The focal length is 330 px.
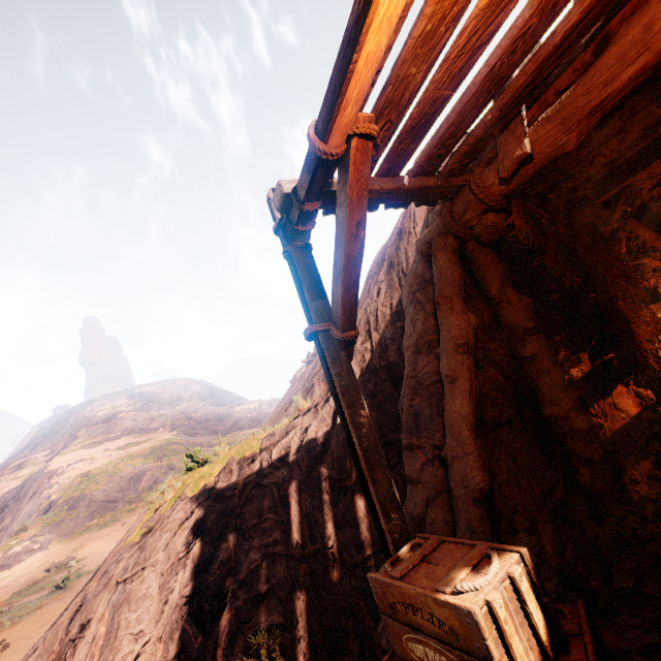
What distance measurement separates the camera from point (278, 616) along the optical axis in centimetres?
363

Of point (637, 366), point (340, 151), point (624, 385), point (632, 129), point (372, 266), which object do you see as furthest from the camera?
point (372, 266)

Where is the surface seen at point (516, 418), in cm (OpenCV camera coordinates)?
(220, 104, 390)

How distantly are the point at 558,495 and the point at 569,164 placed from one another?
3.94m

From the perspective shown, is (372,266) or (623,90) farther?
(372,266)

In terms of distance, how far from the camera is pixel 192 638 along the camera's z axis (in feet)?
11.8

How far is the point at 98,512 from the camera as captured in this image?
92.1 ft

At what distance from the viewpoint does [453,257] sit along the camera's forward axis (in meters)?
4.27

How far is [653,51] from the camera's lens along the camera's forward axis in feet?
7.89

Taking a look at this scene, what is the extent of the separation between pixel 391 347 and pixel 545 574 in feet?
12.7

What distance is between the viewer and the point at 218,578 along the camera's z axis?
4.05 meters

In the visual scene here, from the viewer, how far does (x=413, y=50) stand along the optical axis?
90.0 inches

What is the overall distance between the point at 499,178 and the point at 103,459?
168 ft

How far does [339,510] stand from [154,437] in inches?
2197

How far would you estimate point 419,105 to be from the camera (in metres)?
2.78

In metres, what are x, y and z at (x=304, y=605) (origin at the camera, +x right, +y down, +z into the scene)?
(-0.29, 3.08, 3.70)

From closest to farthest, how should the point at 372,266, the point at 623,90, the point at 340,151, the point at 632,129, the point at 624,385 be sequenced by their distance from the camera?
the point at 340,151
the point at 623,90
the point at 632,129
the point at 624,385
the point at 372,266

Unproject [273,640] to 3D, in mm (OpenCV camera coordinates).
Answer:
(-599, 3241, 3451)

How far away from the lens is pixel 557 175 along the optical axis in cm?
430

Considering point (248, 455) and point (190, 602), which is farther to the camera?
point (248, 455)

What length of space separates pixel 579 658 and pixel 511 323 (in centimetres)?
308

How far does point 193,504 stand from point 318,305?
4.01 meters

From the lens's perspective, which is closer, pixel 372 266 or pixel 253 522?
pixel 253 522
